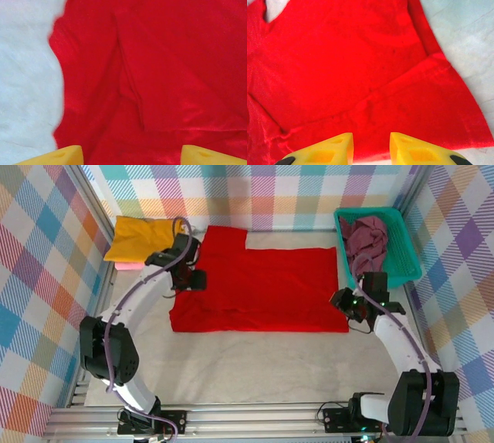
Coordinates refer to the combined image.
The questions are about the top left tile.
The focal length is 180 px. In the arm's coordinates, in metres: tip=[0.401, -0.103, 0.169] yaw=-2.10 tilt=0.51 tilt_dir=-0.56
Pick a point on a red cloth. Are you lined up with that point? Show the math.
Red cloth: at (169, 59)
Spot straight below the gripper: (129, 119)
Gap right in the image ~ 0.055 m
Gap up in the image ~ 0.081 m
Image right, in the arm's axes = (cos(yaw), sin(yaw)) = (cos(-2.10), sin(-2.10)) = (-0.505, -0.863)
Image up, in the arm's axes = (-sin(yaw), cos(yaw)) = (0.863, -0.505)
Move = gap right * image right + gap up * image up = 0.055 * (-0.505, -0.863) + 0.081 * (0.863, -0.505) = (0.042, -0.088) m
New position = tip + move = (0.401, -0.103) + (0.042, -0.088) = (0.443, -0.191) m
Distance to move = sqrt(0.042**2 + (-0.088)**2) = 0.098 m
Lined up (within 0.02 m)? 0.098 >= 0.02, so no
